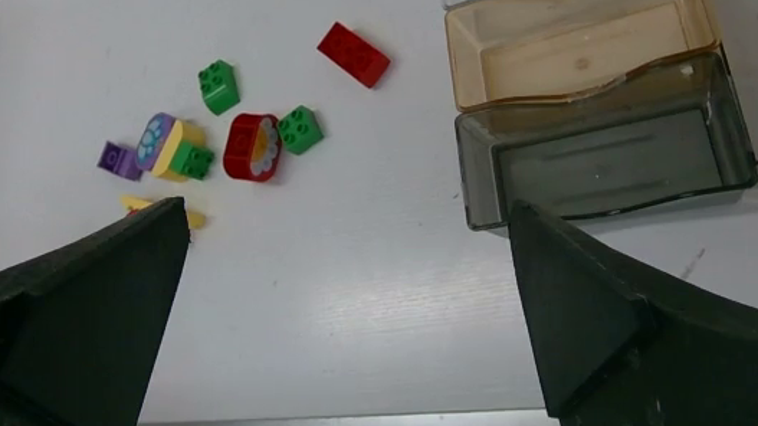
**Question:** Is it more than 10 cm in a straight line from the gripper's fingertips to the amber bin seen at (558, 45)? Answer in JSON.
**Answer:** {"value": true}

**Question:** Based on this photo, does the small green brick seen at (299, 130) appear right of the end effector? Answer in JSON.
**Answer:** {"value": false}

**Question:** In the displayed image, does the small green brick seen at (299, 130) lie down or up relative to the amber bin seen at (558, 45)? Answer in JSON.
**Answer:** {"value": "down"}

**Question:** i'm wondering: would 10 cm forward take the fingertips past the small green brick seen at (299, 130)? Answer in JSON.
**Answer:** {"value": false}

